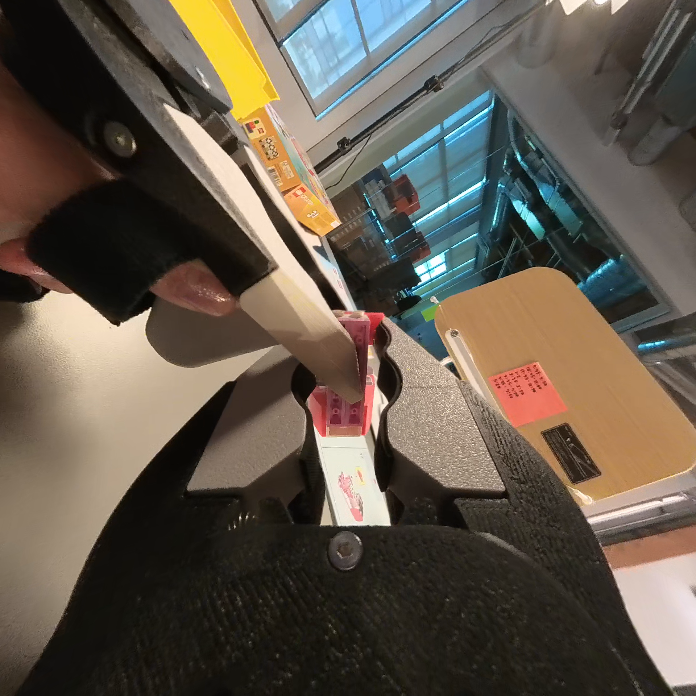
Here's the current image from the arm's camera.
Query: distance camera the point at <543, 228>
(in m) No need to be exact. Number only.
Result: 4.00
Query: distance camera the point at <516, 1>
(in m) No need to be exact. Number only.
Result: 2.75
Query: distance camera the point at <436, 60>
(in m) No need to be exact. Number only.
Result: 2.97
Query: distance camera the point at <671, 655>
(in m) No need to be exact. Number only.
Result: 3.23
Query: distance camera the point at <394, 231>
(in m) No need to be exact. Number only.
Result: 4.60
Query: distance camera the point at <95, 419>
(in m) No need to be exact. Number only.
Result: 0.13
